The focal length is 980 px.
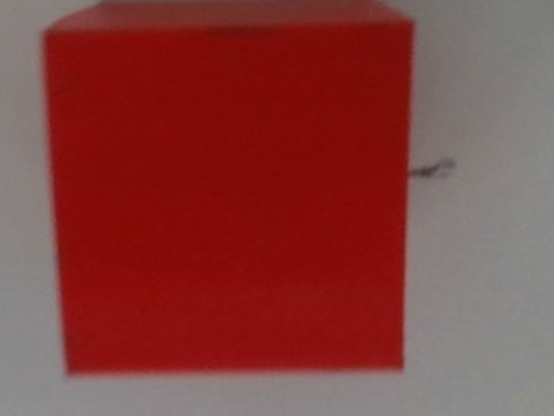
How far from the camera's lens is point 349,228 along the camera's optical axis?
0.14 m

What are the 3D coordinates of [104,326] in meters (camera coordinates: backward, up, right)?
(-0.137, -0.017, -0.024)

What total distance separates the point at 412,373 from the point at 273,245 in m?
0.07

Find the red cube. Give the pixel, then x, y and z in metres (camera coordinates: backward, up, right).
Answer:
[228, 193], at (-0.133, 0.002, -0.007)

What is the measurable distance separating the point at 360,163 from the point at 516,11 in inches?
2.47

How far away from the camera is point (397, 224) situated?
136 millimetres

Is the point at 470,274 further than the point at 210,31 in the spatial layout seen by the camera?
Yes

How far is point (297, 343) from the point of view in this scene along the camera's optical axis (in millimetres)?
140

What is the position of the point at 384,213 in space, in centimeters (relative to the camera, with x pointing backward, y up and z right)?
(-13.6, -0.1, 1.5)

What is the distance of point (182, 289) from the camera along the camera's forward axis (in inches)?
5.38

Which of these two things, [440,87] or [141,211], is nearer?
[141,211]

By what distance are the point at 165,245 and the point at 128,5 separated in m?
0.06

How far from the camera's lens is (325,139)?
13.3 centimetres

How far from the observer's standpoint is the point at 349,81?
131mm

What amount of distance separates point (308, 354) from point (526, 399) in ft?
0.25

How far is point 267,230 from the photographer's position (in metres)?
0.14

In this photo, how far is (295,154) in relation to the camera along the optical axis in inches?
5.23

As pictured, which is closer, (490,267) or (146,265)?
(146,265)
